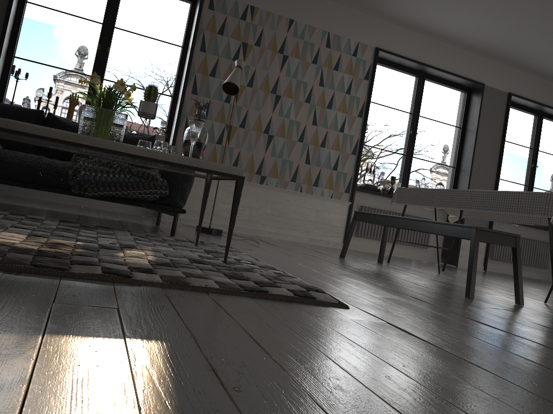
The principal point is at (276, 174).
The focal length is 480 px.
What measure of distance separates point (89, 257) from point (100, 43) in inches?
154

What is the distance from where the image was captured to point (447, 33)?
6.24 meters

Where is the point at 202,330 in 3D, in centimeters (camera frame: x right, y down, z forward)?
(-18, 39, 119)

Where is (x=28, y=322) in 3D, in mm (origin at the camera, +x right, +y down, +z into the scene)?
(-526, 315, 1013)

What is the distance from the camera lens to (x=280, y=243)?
4.96 m

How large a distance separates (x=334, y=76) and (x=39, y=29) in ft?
108

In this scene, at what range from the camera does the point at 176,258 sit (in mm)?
2246

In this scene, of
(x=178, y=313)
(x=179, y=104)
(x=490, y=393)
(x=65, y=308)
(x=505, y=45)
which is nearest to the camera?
(x=490, y=393)

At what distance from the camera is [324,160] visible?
589 centimetres

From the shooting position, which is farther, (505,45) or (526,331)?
(505,45)

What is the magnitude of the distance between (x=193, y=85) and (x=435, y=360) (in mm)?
4483

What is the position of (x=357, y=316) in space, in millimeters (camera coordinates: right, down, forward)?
(293, 518, 1735)

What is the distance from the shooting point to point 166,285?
1.63 metres

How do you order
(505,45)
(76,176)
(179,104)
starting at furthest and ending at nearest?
(505,45) > (179,104) > (76,176)

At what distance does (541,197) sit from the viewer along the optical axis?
3.33m

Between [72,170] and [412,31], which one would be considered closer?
[72,170]

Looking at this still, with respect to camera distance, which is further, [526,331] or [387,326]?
[526,331]

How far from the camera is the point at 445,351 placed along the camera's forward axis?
4.70ft

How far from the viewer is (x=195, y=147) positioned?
285 cm

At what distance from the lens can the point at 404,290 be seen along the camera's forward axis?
9.15ft

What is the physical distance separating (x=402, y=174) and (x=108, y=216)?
3.93 m

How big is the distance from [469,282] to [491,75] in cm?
478

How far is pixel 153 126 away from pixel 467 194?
33323 mm
